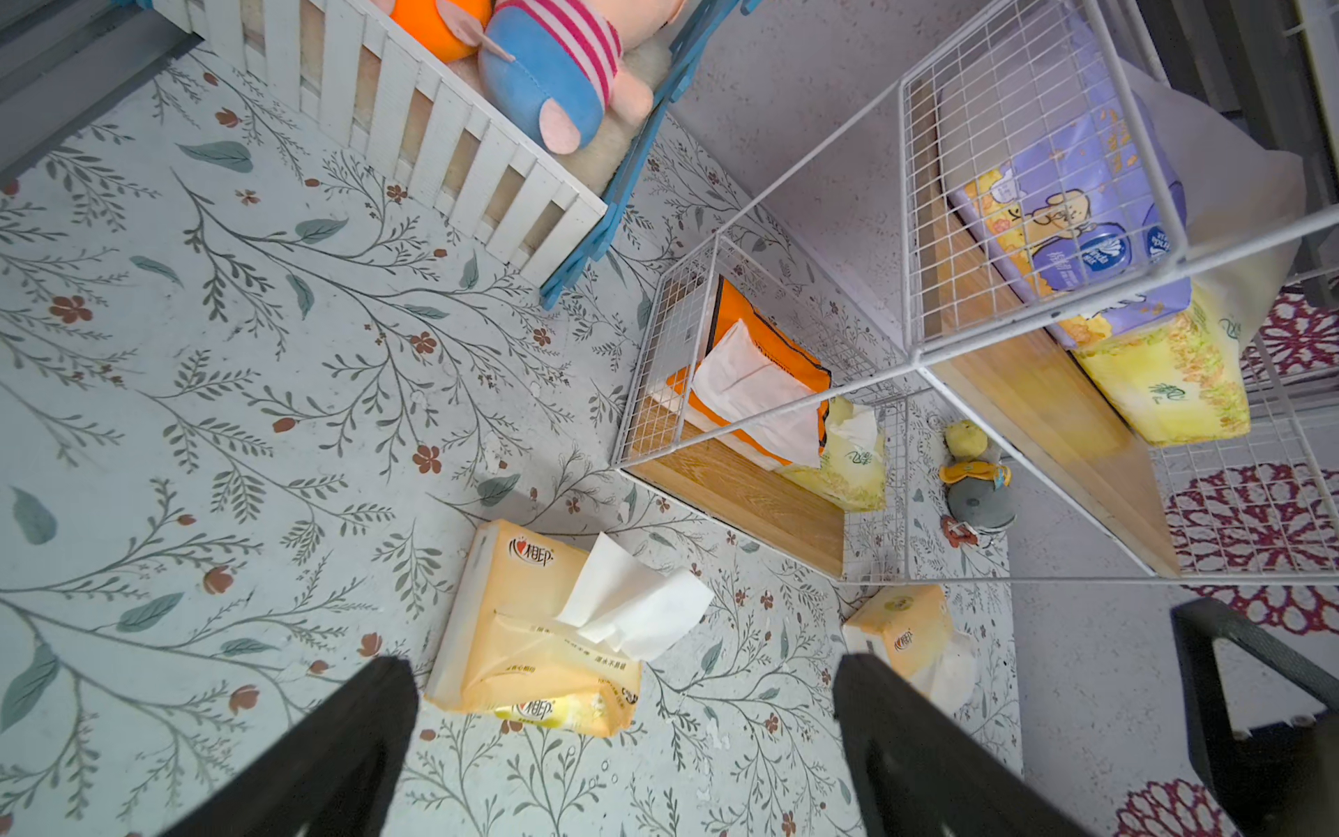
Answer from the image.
real length of the white tissue at (630, 608)? [centimetres] Approximately 7.2 cm.
Of the orange pack at (736, 309) and the white tissue at (630, 608), which has the smaller depth? The white tissue.
